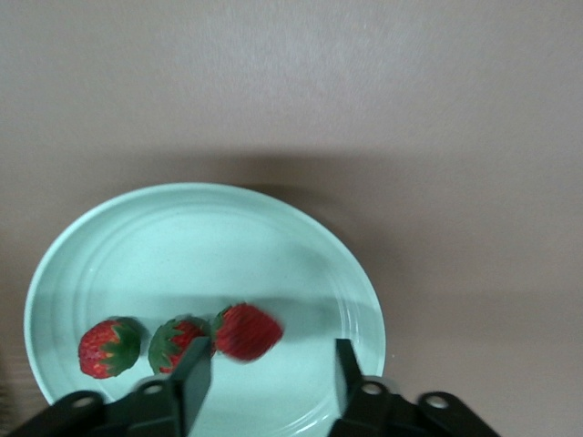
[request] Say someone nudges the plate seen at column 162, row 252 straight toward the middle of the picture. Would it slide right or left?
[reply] Right.
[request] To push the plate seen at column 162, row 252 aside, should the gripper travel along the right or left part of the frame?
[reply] Left.
